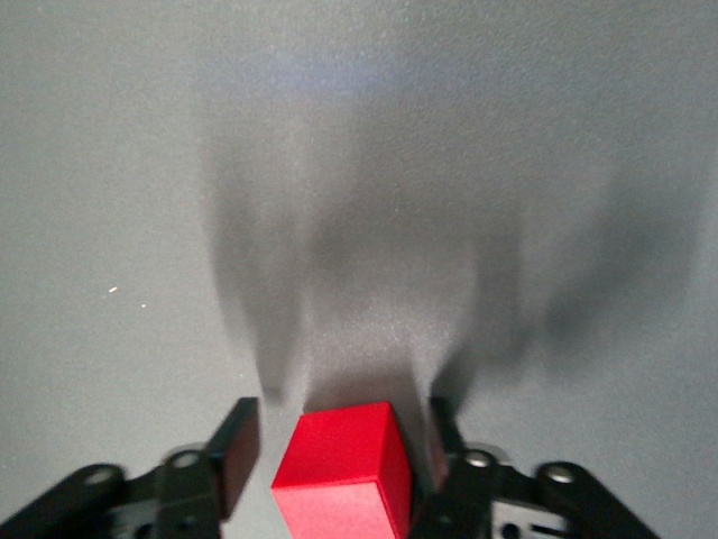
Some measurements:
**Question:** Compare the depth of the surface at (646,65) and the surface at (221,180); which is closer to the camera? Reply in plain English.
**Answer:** That would be the surface at (646,65).

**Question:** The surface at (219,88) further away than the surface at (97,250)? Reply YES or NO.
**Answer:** NO

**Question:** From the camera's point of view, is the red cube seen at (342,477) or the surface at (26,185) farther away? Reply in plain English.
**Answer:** I think the surface at (26,185).

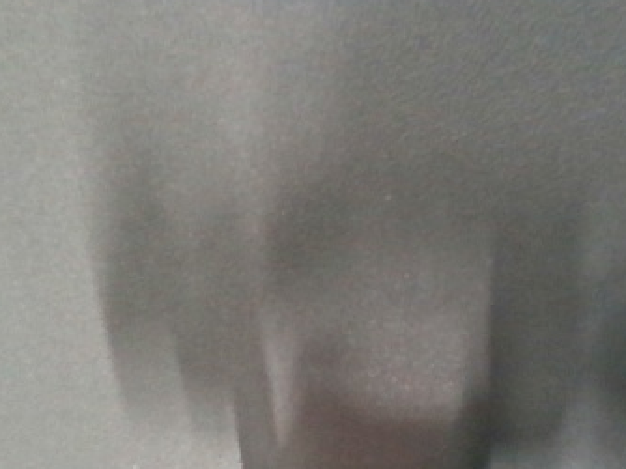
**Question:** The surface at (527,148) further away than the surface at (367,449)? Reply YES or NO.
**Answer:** NO

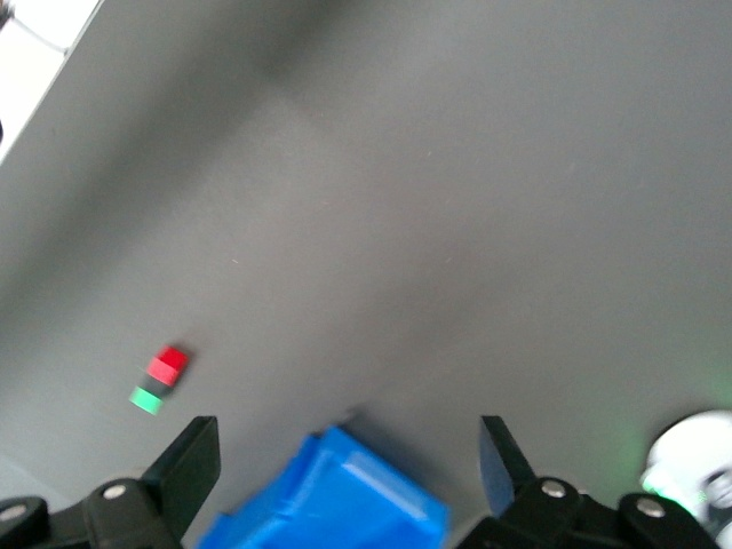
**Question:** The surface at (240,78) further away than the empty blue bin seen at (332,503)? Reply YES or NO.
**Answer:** NO

